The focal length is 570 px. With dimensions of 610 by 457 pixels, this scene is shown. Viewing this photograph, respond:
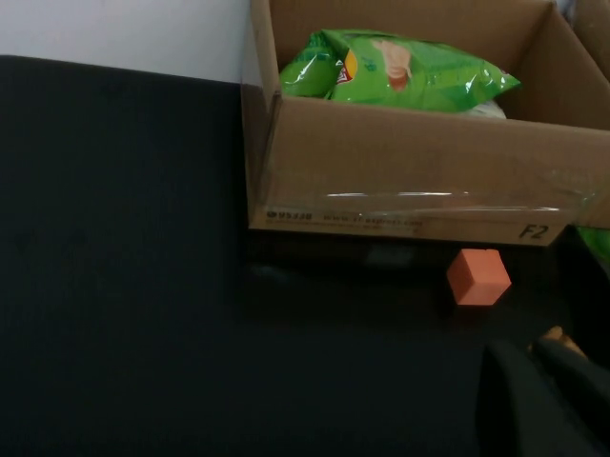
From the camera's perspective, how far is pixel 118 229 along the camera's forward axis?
491mm

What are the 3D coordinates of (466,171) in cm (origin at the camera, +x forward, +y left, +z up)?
(48.0, -13.7, 5.3)

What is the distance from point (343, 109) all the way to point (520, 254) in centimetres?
27.2

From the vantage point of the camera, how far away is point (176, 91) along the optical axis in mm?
630

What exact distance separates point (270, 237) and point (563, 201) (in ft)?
0.876

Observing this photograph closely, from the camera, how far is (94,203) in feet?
1.655

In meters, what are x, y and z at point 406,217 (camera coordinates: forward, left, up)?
(0.523, -0.096, 0.017)

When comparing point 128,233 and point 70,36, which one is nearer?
point 128,233

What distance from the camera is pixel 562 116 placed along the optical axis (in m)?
0.555

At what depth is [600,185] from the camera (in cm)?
51.1

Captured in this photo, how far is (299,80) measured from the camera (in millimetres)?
486

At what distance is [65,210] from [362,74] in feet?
0.895

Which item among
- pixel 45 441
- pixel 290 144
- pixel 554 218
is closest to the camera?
pixel 45 441

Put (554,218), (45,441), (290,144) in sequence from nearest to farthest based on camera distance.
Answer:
(45,441) < (290,144) < (554,218)

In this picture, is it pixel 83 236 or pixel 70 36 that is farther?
pixel 70 36

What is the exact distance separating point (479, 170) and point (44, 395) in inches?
14.57

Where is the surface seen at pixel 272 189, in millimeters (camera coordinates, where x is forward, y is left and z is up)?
(478, 24, 38)

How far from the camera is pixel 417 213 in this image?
519mm

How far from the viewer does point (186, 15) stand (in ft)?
1.976

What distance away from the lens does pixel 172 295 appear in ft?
1.511

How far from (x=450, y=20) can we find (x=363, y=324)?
336 mm

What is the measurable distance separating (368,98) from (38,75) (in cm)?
36.0
